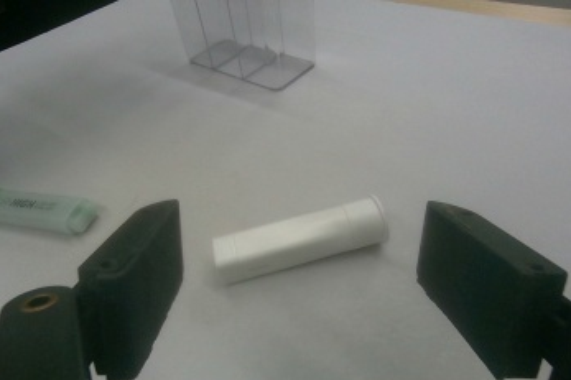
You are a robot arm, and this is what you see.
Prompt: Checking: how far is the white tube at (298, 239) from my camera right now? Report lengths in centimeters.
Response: ~18.0 cm.

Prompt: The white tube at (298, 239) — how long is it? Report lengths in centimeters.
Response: ~8.8 cm.

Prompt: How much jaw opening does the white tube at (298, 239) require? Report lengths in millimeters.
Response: ~24 mm.

